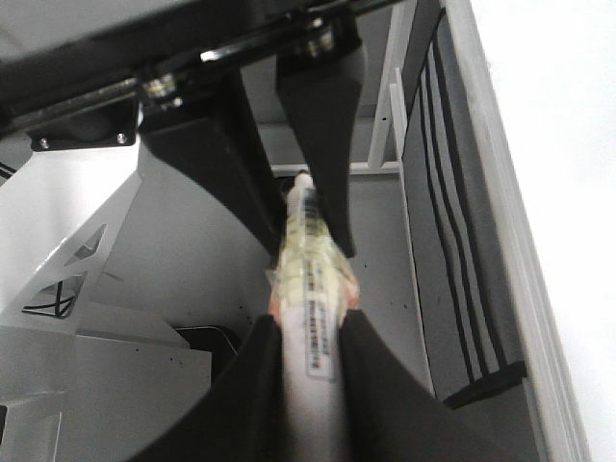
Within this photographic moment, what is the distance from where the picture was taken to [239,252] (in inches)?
47.36

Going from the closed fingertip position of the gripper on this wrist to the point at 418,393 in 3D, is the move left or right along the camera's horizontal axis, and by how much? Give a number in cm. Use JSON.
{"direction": "right", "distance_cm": 1.7}

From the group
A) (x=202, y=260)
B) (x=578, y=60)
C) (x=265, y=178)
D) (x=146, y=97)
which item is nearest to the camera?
(x=146, y=97)

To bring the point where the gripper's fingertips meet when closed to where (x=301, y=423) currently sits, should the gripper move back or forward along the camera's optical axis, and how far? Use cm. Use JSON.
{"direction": "back", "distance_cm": 3.0}

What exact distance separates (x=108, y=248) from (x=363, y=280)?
74.8 centimetres

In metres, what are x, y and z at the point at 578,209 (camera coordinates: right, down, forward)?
(0.144, -0.006, 0.256)

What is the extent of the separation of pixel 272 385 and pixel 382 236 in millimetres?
1104

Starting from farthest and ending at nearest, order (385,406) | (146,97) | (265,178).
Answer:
(265,178) > (146,97) > (385,406)

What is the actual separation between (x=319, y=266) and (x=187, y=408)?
70.8 cm

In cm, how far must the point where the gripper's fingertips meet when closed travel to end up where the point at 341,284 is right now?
1.8

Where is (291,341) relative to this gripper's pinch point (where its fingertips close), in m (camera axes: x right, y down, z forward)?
(-0.005, -0.006, -0.015)

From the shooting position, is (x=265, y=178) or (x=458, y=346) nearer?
(x=265, y=178)

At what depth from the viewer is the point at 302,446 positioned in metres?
0.084

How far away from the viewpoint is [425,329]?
62.6 cm

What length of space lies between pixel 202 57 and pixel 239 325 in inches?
41.21

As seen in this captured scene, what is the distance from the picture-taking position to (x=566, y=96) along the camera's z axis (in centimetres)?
27.9

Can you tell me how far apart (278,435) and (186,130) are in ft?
0.239

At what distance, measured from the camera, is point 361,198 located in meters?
1.227

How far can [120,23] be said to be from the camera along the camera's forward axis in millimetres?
104

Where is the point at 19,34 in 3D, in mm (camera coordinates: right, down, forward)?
(-67, -43, 109)

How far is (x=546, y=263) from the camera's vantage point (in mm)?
263

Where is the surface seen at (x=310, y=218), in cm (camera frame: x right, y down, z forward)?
(0.0, -0.1, 14.6)

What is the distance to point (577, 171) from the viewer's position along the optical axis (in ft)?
0.860

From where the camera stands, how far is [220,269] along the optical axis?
1.186 m

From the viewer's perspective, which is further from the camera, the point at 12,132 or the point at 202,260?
the point at 202,260

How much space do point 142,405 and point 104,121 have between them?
16.67 inches
